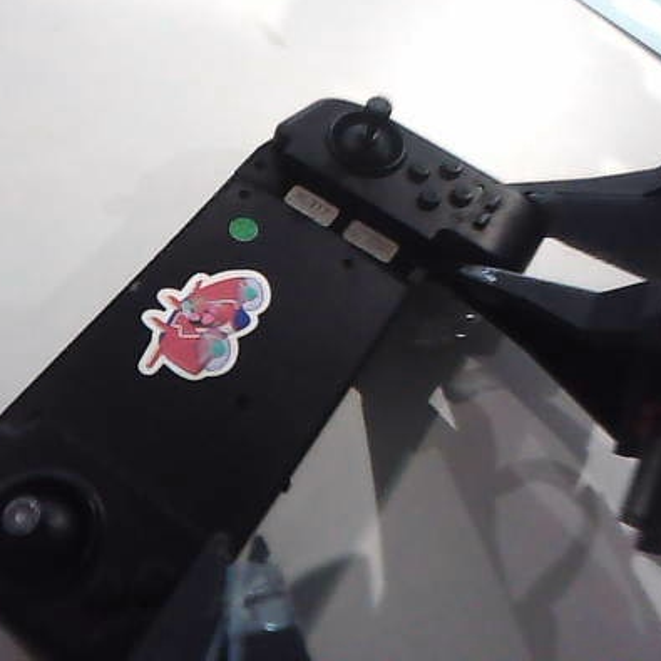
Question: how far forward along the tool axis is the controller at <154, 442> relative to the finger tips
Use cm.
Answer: 10.9 cm

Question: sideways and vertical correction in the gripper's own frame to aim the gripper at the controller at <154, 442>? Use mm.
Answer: 38 mm left; 79 mm down

